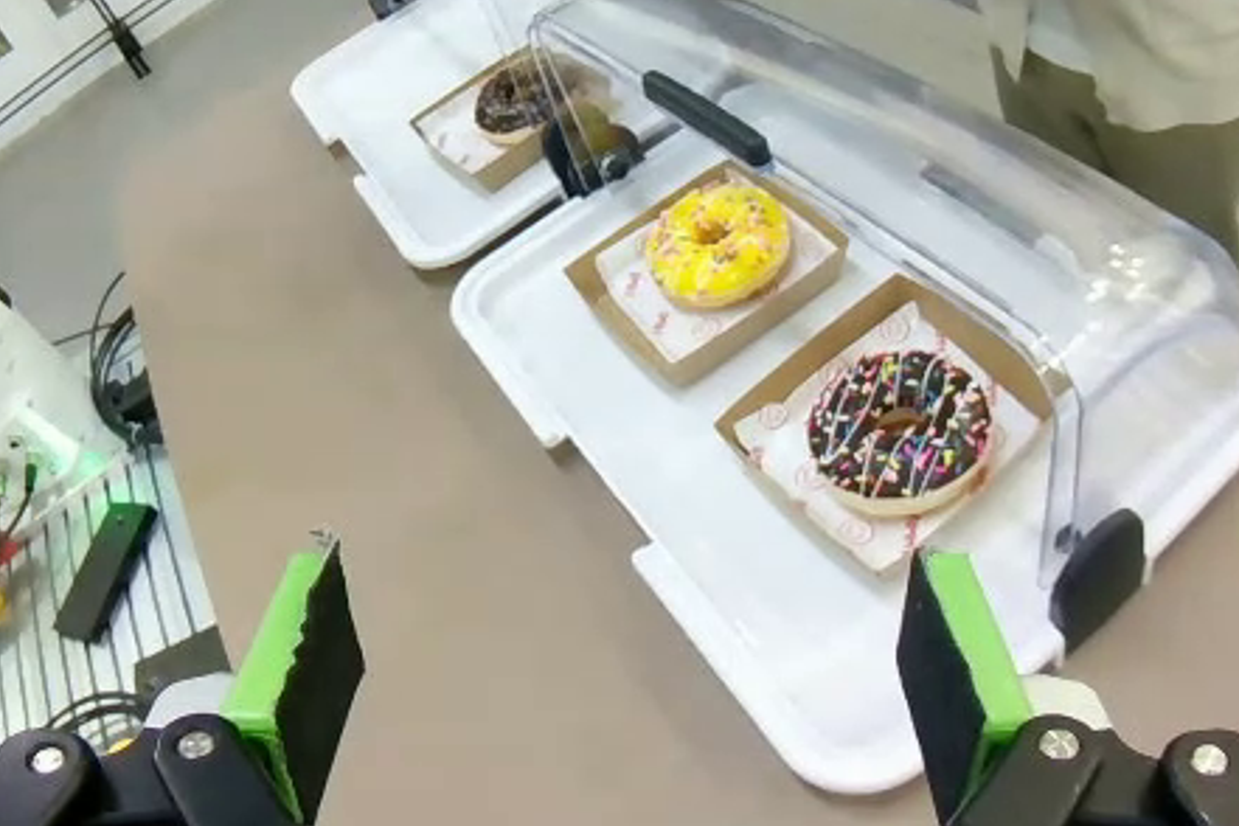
<question>Does the sprinkled donut at (900, 428) measure less than 4 cm from side to side? (yes/no)</question>
<answer>no</answer>
<question>Does the yellow donut at (720, 245) stretch wider than 3.7 cm? (yes/no)</question>
<answer>yes</answer>
